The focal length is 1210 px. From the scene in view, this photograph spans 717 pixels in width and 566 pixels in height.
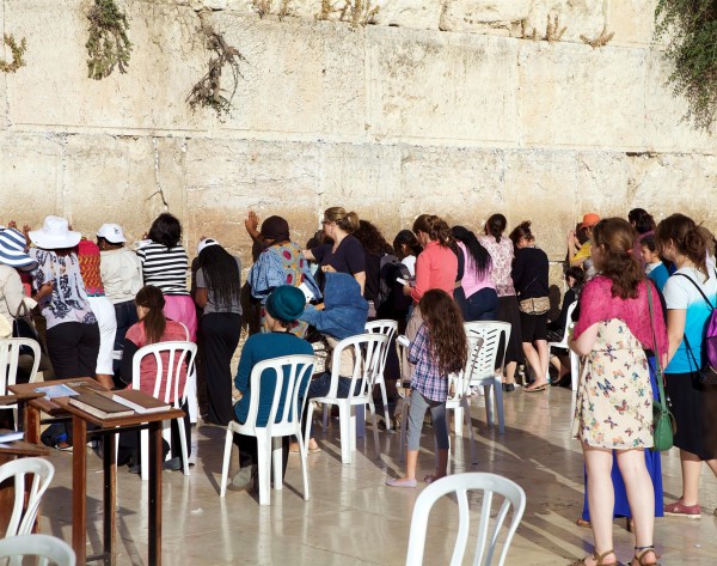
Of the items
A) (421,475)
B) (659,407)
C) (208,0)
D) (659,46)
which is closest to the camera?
(659,407)

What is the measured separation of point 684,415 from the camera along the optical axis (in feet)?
21.3

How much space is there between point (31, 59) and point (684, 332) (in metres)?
5.44

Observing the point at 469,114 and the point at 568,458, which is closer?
the point at 568,458

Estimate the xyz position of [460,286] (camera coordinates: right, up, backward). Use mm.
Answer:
(837, -29, -9906)

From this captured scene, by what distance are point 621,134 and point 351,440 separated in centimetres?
570

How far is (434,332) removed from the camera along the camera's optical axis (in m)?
7.16

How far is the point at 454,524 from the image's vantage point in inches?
255

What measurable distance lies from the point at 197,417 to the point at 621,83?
5.75m

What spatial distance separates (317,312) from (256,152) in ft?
7.66

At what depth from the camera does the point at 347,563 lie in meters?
5.83

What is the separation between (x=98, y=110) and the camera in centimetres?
955

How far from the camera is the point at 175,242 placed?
30.6 feet

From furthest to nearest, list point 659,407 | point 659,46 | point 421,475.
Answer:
1. point 659,46
2. point 421,475
3. point 659,407

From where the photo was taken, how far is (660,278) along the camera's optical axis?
6906 millimetres

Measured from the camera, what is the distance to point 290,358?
269 inches

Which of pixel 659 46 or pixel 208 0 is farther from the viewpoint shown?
pixel 659 46

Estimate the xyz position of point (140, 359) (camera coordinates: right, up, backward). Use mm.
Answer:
(-1337, -469, -7414)

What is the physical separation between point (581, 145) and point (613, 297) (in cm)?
693

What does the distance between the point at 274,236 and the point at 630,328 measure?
397 centimetres

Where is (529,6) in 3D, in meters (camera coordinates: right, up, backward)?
(1.68, 2.70, -11.84)

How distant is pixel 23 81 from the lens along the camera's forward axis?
30.1 ft

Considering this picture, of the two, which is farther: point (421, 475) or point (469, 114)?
point (469, 114)
